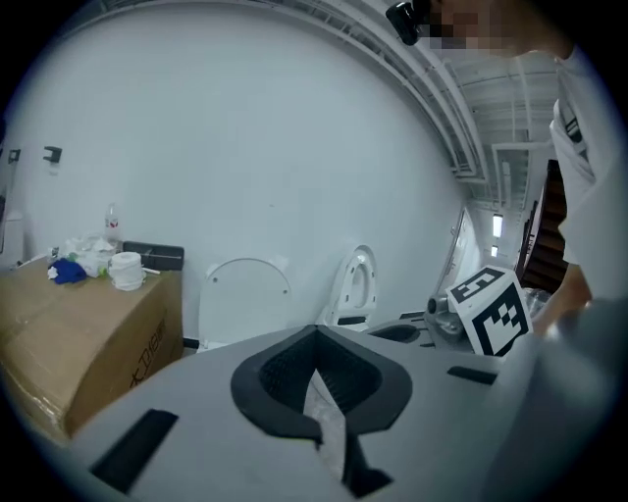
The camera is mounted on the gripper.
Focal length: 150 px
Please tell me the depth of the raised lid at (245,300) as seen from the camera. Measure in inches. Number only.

21.5

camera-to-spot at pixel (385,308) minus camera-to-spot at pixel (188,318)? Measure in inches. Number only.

31.0

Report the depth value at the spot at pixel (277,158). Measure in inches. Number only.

28.7

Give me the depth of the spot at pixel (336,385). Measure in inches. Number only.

2.9

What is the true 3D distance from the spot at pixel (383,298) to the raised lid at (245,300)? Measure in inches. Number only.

53.9

